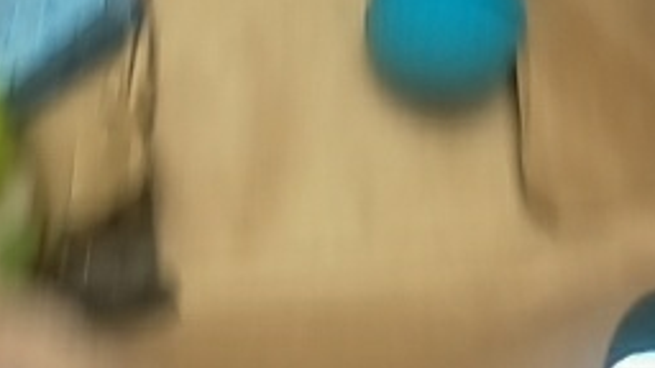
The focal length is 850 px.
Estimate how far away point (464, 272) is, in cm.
22.6
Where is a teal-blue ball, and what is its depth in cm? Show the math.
Position in the image: (446, 3)
Opposite edges: (367, 20), (523, 20)
Size in pixels = 523 − 367 = 156 px
Real size ≈ 3.8 cm
Depth = focal length × real size / size in pixels = 850 × 3.8 / 156 = 20.7 cm
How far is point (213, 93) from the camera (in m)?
0.23
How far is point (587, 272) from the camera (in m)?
0.22
